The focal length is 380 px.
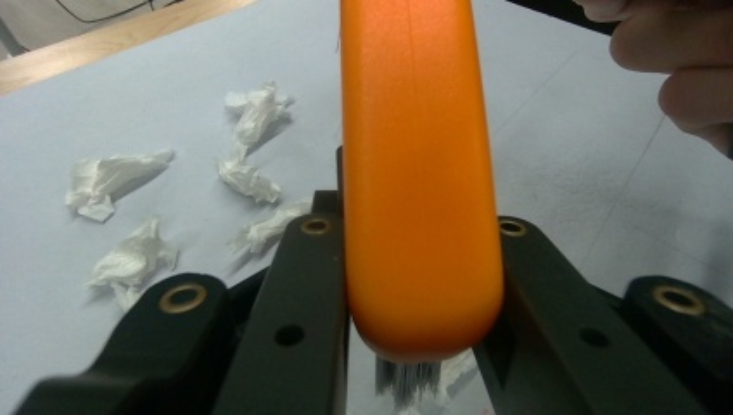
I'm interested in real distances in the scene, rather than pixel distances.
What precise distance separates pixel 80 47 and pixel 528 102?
1.401 feet

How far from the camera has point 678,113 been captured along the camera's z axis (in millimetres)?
115

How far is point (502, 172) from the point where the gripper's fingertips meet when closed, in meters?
0.174

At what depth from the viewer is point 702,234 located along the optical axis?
232 mm

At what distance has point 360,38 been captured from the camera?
80mm

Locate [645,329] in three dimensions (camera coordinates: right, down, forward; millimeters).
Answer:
(46, 20, 61)

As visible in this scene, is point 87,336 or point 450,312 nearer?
point 450,312

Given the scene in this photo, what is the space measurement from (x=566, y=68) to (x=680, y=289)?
0.341 meters

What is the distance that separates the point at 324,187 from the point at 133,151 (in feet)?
0.437

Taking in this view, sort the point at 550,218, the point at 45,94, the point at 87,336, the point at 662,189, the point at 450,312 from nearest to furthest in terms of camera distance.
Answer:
the point at 450,312 < the point at 87,336 < the point at 550,218 < the point at 662,189 < the point at 45,94

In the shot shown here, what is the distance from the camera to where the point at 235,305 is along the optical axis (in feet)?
0.241

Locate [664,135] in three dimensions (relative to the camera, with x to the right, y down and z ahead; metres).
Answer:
(0.234, -0.057, 0.292)

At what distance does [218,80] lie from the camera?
0.307 m

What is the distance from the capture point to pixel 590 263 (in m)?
0.214

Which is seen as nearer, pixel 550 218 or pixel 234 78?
pixel 550 218

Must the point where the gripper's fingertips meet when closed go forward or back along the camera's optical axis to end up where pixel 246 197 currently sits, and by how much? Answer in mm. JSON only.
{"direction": "forward", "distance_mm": 123}

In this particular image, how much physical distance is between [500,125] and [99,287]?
27.9cm

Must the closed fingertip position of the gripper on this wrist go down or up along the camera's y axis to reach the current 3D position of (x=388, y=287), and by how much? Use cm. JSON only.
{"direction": "down", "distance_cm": 1.9}

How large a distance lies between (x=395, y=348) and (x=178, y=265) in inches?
6.63

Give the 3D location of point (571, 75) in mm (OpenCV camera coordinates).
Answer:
(186, -121, 340)

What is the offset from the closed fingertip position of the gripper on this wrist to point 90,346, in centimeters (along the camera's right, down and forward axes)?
(-13.2, 6.9, 6.4)

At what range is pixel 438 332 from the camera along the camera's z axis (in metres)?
0.067

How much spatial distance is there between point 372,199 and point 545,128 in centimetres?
26.4

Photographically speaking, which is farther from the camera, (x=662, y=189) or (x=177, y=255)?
(x=662, y=189)

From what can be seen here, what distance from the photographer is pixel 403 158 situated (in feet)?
0.241

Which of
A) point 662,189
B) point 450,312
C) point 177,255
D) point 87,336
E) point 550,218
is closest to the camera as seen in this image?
point 450,312

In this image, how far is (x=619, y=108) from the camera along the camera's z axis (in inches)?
12.27
